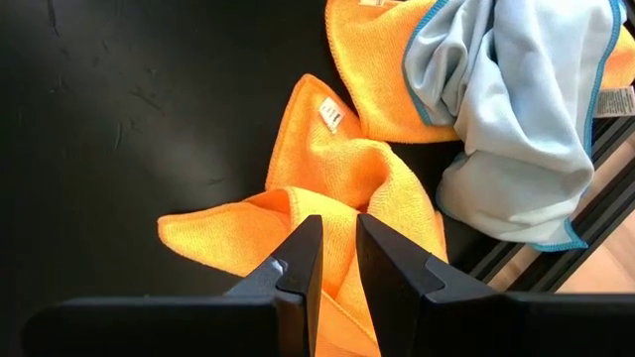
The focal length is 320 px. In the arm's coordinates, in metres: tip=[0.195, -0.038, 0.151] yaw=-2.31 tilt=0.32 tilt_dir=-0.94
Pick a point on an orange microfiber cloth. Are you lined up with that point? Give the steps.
Orange microfiber cloth: pixel (340, 177)
Going straight down, the gripper lands at: (321, 196)
Offset right in the picture ≈ 0.015 m
Offset up in the picture ≈ 0.013 m
Picture right, in the arm's axes = (cos(yaw), sin(yaw)) = (cos(-2.31), sin(-2.31)) = (-0.674, -0.739)
Picture up, in the arm's axes = (-sin(yaw), cos(yaw)) = (0.739, -0.674)
Move = offset right × picture right + offset up × picture up = 0.015 × (-0.674, -0.739) + 0.013 × (0.739, -0.674) = (-0.001, -0.020) m
Goal = tip + move = (0.195, -0.038) + (-0.001, -0.020) = (0.194, -0.058) m
Distance to move = √((-0.001)² + (-0.020)²) = 0.02002 m
Lined up (within 0.02 m)? 0.02002 ≥ 0.02, so no
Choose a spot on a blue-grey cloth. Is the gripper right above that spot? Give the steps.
Blue-grey cloth: pixel (506, 58)
Going straight down, the gripper lands at: (321, 196)
Offset right in the picture ≈ 0.122 m
Offset up in the picture ≈ 0.093 m
Picture right, in the arm's axes = (cos(yaw), sin(yaw)) = (cos(-2.31), sin(-2.31)) = (-0.674, -0.739)
Picture up, in the arm's axes = (-sin(yaw), cos(yaw)) = (0.739, -0.674)
Move = offset right × picture right + offset up × picture up = 0.122 × (-0.674, -0.739) + 0.093 × (0.739, -0.674) = (-0.014, -0.153) m
Goal = tip + move = (0.195, -0.038) + (-0.014, -0.153) = (0.181, -0.191) m
Distance to move = √((-0.014)² + (-0.153)²) = 0.154 m
Lined up (within 0.02 m)? 0.154 ≥ 0.02, so no
